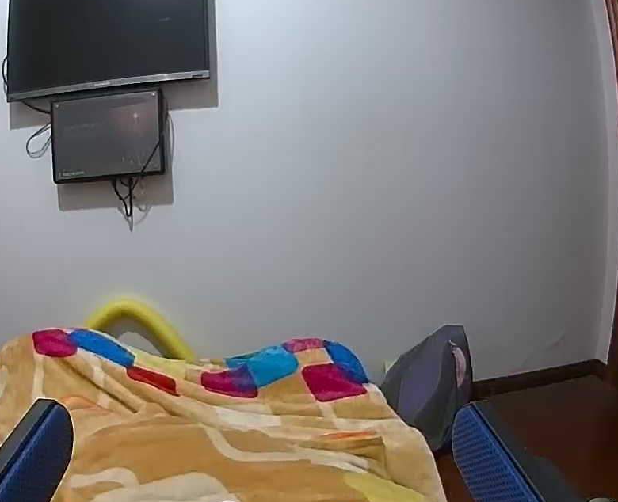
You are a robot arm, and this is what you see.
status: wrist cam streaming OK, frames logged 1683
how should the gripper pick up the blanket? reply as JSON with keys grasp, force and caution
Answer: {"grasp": "pinch a raised fold of the fabric", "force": "light to moderate", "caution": "lift slowly so it doesn't snag on the items around it"}
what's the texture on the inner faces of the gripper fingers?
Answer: They have blue pads with a fine, dotted or mesh-like texture.
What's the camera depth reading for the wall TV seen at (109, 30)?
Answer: Roughly 1.44 m.
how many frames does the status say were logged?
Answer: The status says 1683 frames were logged.
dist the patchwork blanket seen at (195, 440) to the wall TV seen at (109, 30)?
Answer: About 1.40 m, straight-line.
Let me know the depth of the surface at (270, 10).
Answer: It's roughly 1.59 m from the lens.
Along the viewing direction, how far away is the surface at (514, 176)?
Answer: The surface at (514, 176) sits about 1.84 m away.
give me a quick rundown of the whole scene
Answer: It's an indoor room with a plain pale wall, a dark screen mounted high on the left and a smaller dark panel with loose cables under it. A rumpled blanket fills the lower part of the view, with a curved yellow tube behind it and a dark bag-like item to its right. Dark reddish-brown flooring shows at the lower right.
